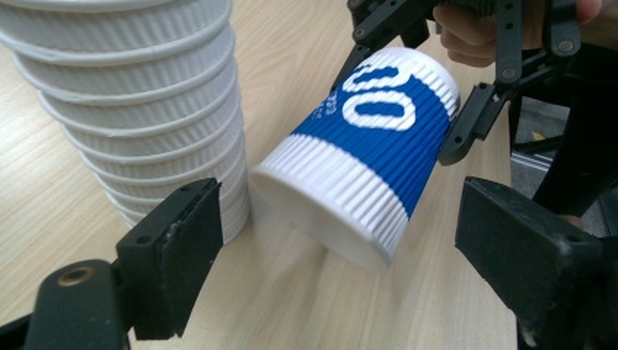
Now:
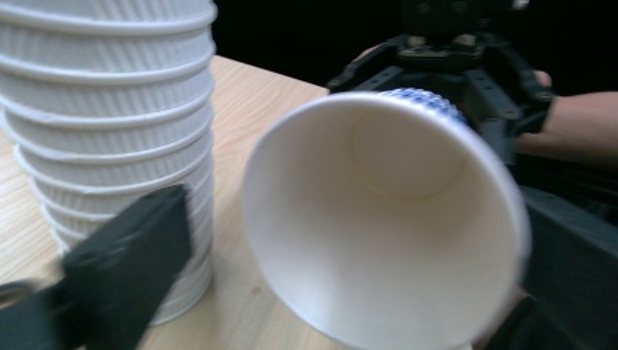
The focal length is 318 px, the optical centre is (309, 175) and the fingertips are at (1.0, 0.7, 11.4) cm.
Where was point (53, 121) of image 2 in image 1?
[59, 60]
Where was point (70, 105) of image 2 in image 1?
[72, 41]
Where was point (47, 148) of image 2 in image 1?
[61, 89]
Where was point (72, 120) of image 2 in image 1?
[77, 57]
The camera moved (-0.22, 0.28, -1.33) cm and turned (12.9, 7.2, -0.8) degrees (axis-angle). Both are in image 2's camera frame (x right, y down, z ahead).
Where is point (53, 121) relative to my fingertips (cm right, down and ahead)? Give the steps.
In image 1: (59, 60)
Lens distortion: small
With the camera's turn undone = (59, 60) rotated by (-12.9, -7.2, 0.8) degrees = (6, 124)
Shift in x = 6 − 53 = -47 px
Pixels from centre = 6 − 309 = -303 px
Depth = (focal length × move right − pixels from centre × move ahead) ÷ shift = (318 × (-0.22) − (-303) × (-1.33)) ÷ (-47) = (-69.96 − 402.99) ÷ (-47) = -472.95 ÷ (-47) = 10.1 cm
Right of the camera = (x − centre x) × depth ÷ focal length = (53 − 309) × 10.1 ÷ 318 = -8.1 cm
Down from the camera = (y − centre y) × depth ÷ focal length = (121 − 175) × 10.1 ÷ 318 = -1.7 cm
From the fingertips = (right, down, depth) − fingertips = (-8.1, -1.7, 10.1) − (1.0, 0.7, 11.4) = (-9.1, -2.4, -1.3) cm
Between the fingers? no
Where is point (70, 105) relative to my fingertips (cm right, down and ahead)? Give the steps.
In image 1: (72, 41)
Lens distortion: small
With the camera's turn undone = (72, 41) rotated by (-12.9, -7.2, 0.8) degrees = (25, 106)
Shift in x = 25 − 70 = -45 px
Pixels from centre = 25 − 309 = -284 px
Depth = (focal length × move right − pixels from centre × move ahead) ÷ shift = (318 × (-0.22) − (-284) × (-1.33)) ÷ (-45) = (-69.96 − 377.72) ÷ (-45) = -447.68 ÷ (-45) = 9.9 cm
Right of the camera = (x − centre x) × depth ÷ focal length = (70 − 309) × 9.9 ÷ 318 = -7.4 cm
Down from the camera = (y − centre y) × depth ÷ focal length = (105 − 175) × 9.9 ÷ 318 = -2.2 cm
From the fingertips = (right, down, depth) − fingertips = (-7.4, -2.2, 9.9) − (1.0, 0.7, 11.4) = (-8.4, -2.9, -1.5) cm
Between the fingers? no
